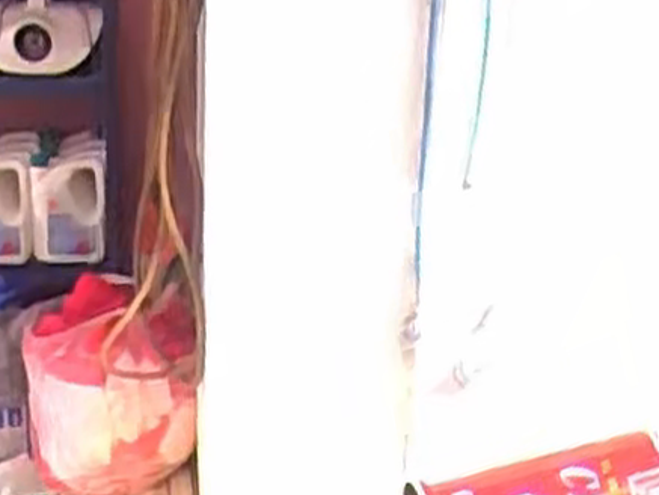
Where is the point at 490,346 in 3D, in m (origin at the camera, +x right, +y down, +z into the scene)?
(0.227, 0.140, 1.705)

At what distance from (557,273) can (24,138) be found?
3.595 ft

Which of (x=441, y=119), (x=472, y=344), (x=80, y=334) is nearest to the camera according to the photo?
(x=441, y=119)

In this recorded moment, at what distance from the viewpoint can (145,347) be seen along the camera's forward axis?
199.5 centimetres

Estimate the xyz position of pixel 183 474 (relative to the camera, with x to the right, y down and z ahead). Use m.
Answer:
(-0.246, 0.383, 1.986)

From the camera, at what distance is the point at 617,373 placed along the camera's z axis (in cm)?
181.9

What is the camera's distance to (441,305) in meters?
1.65

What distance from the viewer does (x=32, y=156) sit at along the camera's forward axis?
7.484 feet

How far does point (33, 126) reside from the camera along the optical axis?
224.7 centimetres

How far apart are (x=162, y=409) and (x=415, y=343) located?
1.625 ft

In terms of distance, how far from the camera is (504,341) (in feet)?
5.64

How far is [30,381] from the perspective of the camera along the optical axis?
6.386ft

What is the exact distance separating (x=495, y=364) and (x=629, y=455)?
989mm

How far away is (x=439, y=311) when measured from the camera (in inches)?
65.18

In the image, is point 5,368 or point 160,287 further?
point 5,368

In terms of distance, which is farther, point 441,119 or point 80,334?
point 80,334

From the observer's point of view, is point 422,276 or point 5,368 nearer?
point 422,276

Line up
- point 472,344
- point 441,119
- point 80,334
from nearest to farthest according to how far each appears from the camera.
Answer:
1. point 441,119
2. point 472,344
3. point 80,334

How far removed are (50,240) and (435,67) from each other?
3.262ft

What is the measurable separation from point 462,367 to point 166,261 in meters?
0.47

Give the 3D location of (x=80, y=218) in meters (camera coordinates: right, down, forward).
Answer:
(-0.473, -0.056, 2.244)

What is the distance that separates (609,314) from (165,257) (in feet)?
2.18

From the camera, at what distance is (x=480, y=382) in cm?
172.7
